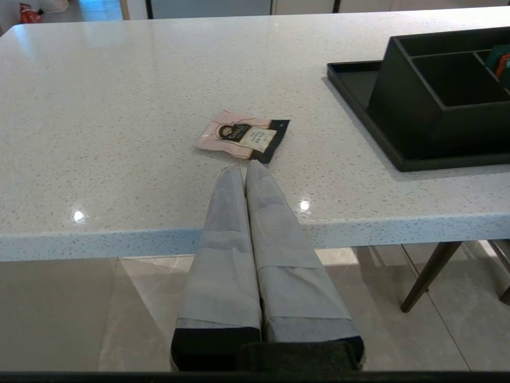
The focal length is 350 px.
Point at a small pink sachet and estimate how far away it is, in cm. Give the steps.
Location: (243, 136)
Edges: (208, 125), (279, 142)
Apparent span = √((279 - 208)² + (142 - 125)²) = 73 px
Physical span ≈ 8.9 cm
Distance from the camera = focal length × physical span / apparent span = 350 × 8.9 / 73 = 42.7 cm
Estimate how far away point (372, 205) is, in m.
0.328
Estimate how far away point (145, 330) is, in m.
1.156
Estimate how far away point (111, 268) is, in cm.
123.7
